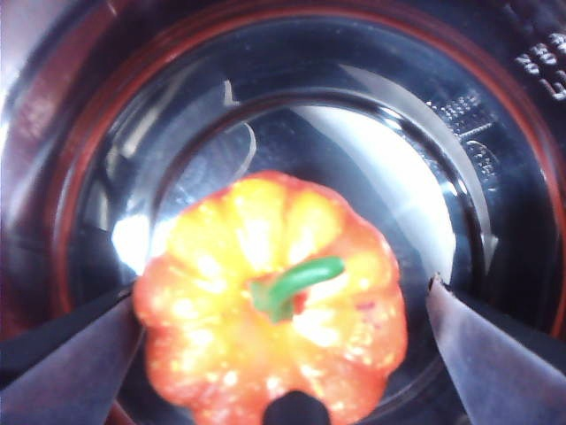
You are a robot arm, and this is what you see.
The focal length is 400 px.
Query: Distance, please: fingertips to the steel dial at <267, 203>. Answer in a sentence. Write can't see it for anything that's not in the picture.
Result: can't see it
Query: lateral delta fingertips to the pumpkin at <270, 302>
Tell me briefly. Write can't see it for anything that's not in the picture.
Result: Roughly 0.4 cm to the left for the pumpkin at <270, 302>.
